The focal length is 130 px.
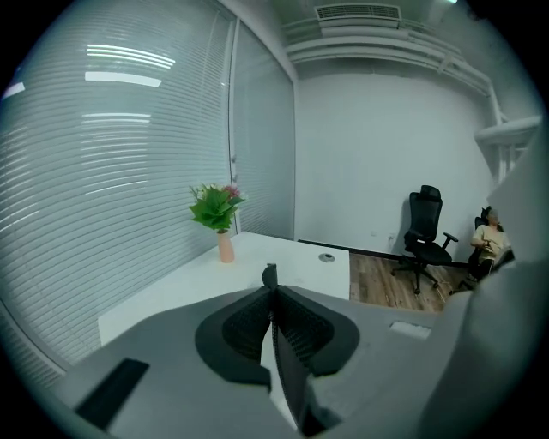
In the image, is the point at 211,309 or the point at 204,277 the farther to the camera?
the point at 204,277

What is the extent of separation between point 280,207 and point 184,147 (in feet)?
3.33

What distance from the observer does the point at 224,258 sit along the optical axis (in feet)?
1.62

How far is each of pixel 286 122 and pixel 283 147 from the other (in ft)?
1.06

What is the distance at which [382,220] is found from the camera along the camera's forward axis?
1.50 meters

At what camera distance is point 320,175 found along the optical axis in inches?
63.96

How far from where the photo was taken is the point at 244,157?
76.5 cm

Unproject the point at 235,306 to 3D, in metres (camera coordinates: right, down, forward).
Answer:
(-0.025, 0.054, 0.070)

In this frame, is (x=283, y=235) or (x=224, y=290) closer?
(x=224, y=290)

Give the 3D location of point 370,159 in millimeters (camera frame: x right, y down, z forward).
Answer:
(1201, -761, 1333)

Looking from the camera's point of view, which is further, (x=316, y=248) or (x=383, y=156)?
(x=383, y=156)

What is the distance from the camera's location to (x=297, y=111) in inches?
57.23

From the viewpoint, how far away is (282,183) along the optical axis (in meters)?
1.32

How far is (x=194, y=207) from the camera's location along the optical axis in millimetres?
378

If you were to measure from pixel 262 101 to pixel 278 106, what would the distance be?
31.8cm

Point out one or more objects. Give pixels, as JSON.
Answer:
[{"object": "seated person", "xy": [491, 241]}, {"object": "office chair", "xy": [426, 227]}]

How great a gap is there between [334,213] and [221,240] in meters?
1.63

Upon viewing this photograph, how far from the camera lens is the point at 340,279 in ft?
1.28
